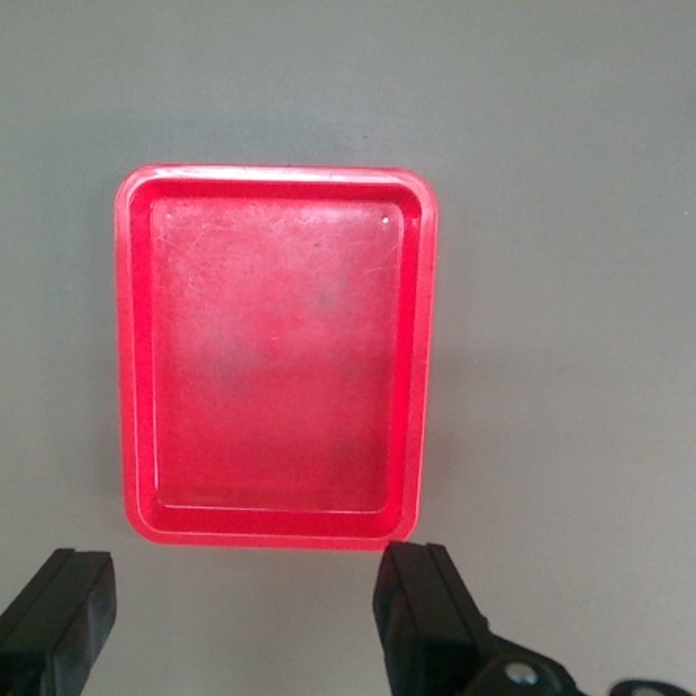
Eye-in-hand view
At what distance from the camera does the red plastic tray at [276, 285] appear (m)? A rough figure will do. 0.53 metres
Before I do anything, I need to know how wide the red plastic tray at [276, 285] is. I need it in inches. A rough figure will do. 10 inches
